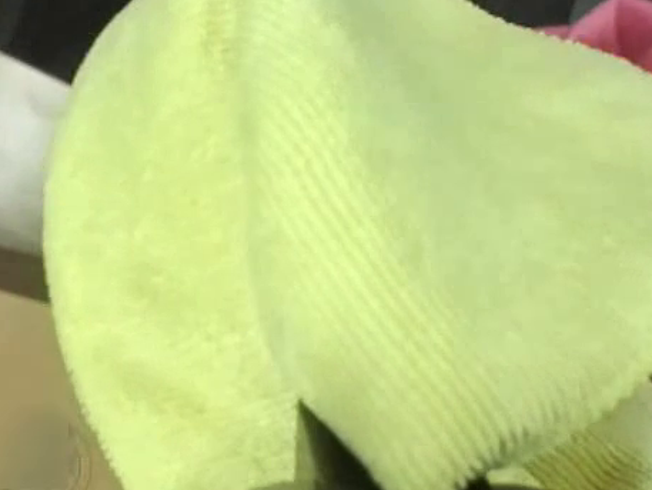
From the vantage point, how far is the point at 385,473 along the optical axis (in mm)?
145

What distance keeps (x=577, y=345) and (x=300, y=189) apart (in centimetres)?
4.6

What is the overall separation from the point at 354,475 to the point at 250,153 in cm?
5.7

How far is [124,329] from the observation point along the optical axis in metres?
0.185

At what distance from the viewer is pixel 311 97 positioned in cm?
16.8

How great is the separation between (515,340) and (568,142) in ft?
0.140

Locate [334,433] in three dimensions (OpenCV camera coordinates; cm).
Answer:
(0.1, 2.7, 15.0)

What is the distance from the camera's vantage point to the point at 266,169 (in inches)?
6.57

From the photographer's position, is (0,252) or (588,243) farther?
(0,252)

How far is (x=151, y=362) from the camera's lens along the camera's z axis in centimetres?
18.1

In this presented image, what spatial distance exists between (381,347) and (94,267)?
65 millimetres

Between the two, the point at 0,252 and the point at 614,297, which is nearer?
the point at 614,297

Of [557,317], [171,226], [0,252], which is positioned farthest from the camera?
[0,252]

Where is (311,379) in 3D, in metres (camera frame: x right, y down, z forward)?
(-0.002, 0.020, 0.154)

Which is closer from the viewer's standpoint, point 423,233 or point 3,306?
point 423,233

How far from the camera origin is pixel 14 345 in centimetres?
49.2

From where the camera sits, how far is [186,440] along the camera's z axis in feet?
0.576

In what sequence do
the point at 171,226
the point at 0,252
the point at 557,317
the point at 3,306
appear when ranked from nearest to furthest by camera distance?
the point at 557,317 → the point at 171,226 → the point at 3,306 → the point at 0,252

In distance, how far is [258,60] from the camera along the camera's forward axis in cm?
17.5

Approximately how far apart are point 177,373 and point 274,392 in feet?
0.072

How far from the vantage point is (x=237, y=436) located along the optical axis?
16.9 centimetres

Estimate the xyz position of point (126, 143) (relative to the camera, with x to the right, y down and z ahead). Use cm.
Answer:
(-3.7, -1.9, 19.1)
